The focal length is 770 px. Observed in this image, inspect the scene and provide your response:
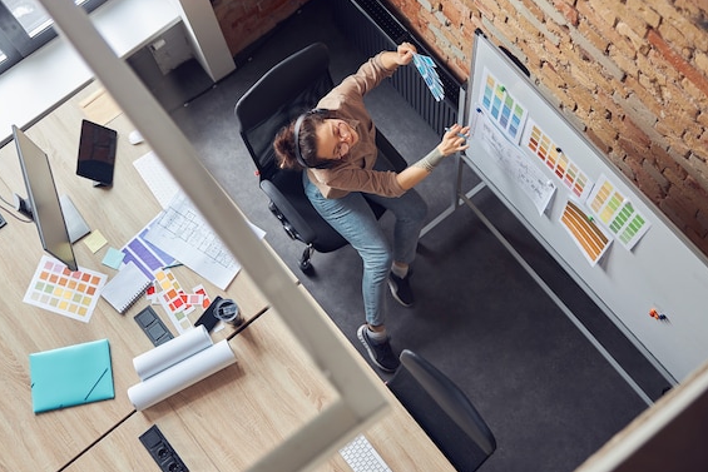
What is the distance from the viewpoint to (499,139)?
2.84 meters

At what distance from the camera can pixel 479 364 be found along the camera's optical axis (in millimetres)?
3392

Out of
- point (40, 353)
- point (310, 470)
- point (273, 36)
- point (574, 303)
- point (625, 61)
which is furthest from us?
point (273, 36)

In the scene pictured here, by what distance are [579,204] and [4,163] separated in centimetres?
215

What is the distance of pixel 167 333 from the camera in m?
2.70

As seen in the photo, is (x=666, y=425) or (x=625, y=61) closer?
(x=666, y=425)

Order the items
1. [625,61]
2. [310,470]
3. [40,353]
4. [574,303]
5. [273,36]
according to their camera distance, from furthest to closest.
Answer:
[273,36] > [574,303] > [40,353] > [625,61] > [310,470]

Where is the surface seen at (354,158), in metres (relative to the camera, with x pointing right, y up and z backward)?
(0.00, 0.30, -2.95)

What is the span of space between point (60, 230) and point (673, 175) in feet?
6.78

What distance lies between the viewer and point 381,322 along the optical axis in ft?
10.8

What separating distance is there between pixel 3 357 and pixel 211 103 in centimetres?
176

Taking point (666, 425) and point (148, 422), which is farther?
point (148, 422)

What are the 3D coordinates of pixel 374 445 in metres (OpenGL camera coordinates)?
(0.06, -0.66, -2.44)

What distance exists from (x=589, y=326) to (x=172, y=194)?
188cm

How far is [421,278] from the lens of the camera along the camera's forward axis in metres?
3.56

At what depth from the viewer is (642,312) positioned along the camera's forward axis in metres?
2.76

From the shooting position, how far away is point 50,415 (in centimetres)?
263

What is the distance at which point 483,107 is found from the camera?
110 inches

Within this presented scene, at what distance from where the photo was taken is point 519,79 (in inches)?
96.8

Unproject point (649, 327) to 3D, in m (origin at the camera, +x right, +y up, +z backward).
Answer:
(1.06, -0.33, -2.78)

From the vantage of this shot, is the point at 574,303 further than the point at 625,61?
Yes

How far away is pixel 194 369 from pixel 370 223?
0.92 m

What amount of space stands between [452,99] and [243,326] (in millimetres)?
1432
